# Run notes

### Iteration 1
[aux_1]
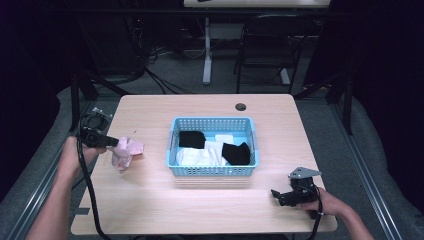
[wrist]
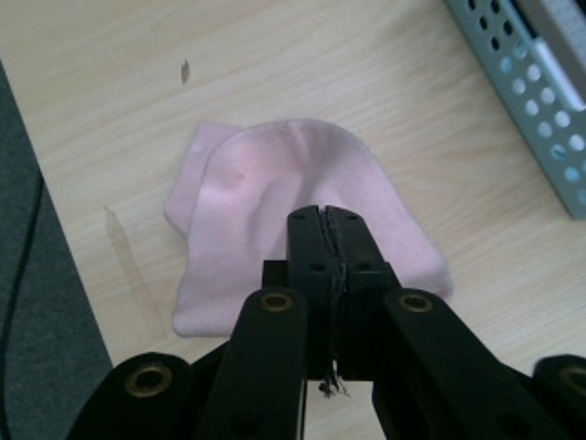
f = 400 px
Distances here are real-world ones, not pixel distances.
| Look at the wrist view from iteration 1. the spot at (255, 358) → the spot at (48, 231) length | 39.0 inches. |

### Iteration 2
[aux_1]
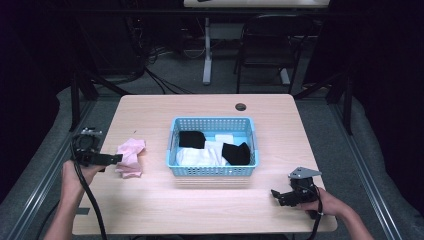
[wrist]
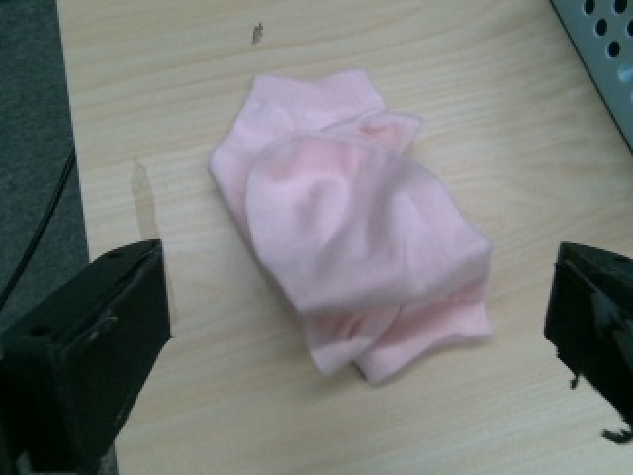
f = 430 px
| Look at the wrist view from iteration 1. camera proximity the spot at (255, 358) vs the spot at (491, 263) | The spot at (255, 358). |
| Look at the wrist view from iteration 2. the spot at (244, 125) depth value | 9.1 inches. |
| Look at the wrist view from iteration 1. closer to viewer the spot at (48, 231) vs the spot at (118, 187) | The spot at (118, 187). |
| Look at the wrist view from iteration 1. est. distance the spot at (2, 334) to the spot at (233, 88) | 35.7 inches. |
